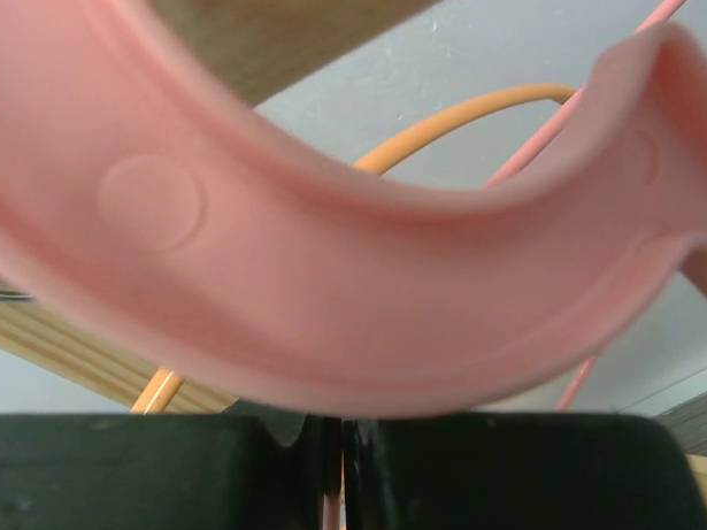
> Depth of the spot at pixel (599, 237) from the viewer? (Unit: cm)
7.2 cm
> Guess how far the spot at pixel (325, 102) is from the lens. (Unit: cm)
32.4 cm
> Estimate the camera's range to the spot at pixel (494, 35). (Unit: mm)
314 mm
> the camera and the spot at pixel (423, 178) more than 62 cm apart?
nope
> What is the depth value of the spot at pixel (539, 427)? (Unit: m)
0.034 m
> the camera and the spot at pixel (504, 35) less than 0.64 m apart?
yep
